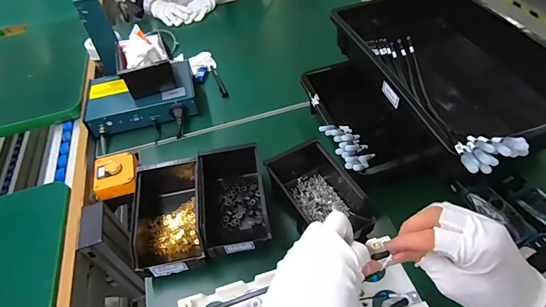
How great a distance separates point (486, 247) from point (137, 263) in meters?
0.433

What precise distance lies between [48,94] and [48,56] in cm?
19.8

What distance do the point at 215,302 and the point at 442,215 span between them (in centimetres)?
23.8

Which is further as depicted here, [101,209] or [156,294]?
[101,209]

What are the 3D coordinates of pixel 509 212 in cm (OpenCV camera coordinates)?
(35.0, 8.7, 50.3)

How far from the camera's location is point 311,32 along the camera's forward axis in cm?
121.9

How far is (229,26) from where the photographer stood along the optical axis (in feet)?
3.642

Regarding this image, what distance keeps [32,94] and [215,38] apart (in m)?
1.329

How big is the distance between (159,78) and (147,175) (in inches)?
8.89

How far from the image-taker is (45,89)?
1.738m

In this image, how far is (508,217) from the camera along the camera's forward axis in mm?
500

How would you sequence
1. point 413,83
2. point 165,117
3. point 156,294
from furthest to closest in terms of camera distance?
1. point 165,117
2. point 413,83
3. point 156,294

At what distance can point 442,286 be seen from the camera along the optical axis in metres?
0.318

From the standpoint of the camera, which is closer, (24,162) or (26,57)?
(24,162)

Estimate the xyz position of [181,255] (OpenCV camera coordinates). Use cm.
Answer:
(-14.5, 16.2, 53.9)

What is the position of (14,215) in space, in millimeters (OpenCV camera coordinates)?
(-512, 123, 676)

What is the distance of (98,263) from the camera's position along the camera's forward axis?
570mm

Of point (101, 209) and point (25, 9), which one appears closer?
point (101, 209)

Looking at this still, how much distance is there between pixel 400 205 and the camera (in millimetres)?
572

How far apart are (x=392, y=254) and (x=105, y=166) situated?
0.517 meters

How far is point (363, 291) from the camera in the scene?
0.351 m

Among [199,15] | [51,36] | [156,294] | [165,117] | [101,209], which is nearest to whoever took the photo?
[156,294]

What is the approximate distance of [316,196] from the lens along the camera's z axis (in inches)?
23.33
